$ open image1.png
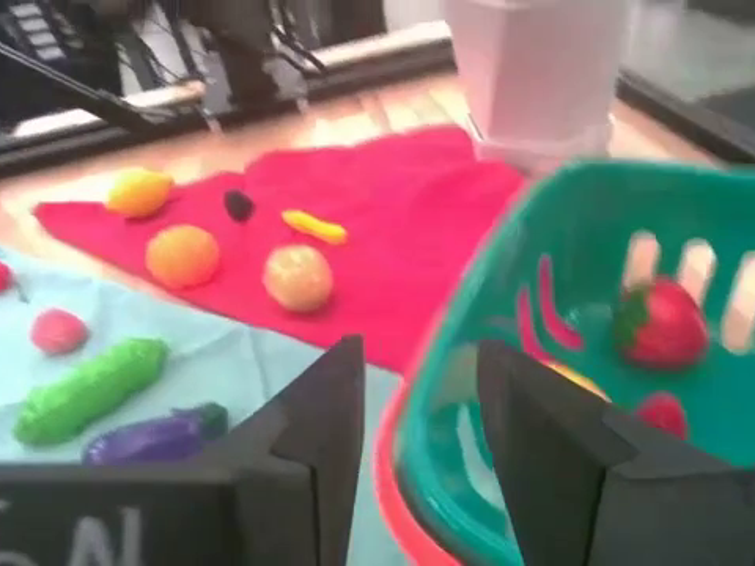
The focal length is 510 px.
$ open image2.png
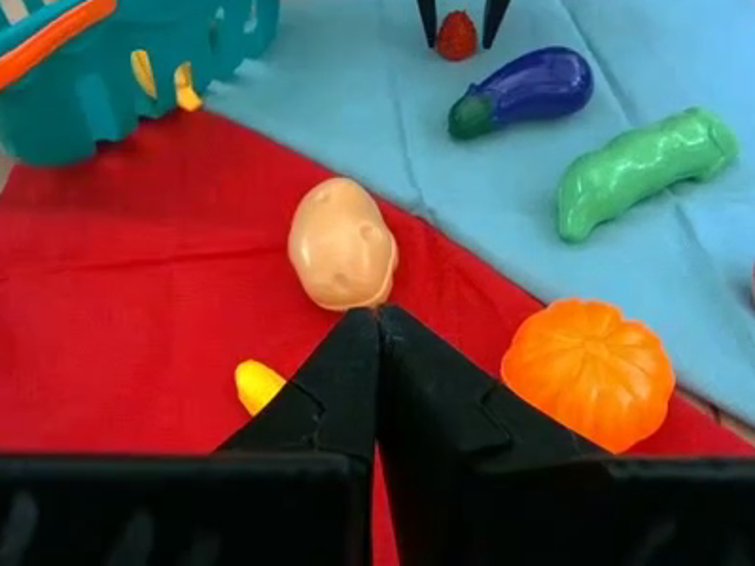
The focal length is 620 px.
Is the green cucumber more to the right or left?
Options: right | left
right
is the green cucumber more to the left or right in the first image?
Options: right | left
left
